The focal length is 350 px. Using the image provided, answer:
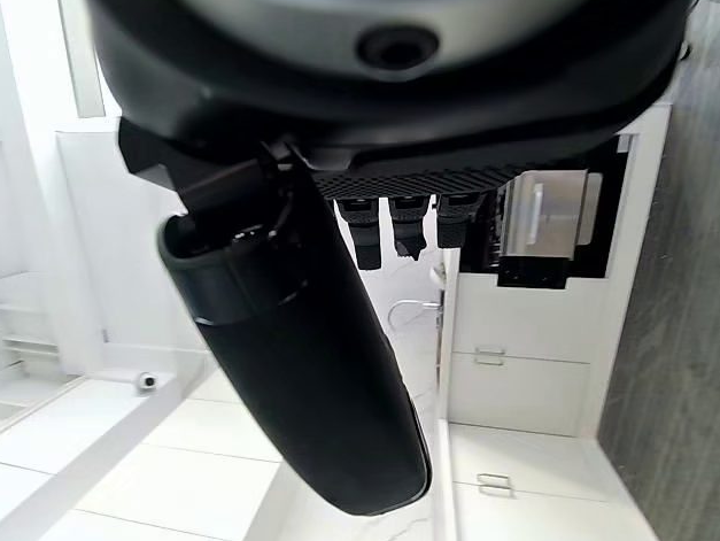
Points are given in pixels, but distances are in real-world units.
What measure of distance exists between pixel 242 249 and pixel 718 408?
141.6cm

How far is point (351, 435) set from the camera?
77 millimetres

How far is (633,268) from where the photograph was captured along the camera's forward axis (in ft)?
4.554

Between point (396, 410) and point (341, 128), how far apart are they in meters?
0.062

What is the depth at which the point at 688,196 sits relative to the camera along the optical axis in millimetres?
1133

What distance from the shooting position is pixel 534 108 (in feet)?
0.153

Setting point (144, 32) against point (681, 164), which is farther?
point (681, 164)

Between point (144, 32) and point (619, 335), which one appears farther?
point (619, 335)

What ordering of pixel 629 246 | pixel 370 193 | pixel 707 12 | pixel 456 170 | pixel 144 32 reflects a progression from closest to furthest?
pixel 144 32, pixel 456 170, pixel 370 193, pixel 707 12, pixel 629 246

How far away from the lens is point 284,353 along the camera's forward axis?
0.070m

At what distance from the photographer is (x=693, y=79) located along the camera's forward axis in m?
1.125

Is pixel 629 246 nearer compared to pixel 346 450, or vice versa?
pixel 346 450

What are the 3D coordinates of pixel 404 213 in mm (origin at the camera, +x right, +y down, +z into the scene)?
(19, -24, 148)

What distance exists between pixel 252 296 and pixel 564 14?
0.201 feet

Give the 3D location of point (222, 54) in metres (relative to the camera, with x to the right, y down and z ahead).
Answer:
(-0.019, -0.030, 0.049)

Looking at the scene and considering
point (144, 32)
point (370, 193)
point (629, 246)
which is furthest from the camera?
point (629, 246)

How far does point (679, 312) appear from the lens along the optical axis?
3.726 feet

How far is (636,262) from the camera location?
1.382 m

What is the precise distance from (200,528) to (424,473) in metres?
1.716

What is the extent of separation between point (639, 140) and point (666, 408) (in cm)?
96.0

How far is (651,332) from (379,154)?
163.3 cm

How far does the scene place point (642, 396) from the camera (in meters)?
1.281

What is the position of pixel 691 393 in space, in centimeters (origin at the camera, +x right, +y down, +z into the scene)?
(103.4, 38.3, 105.3)
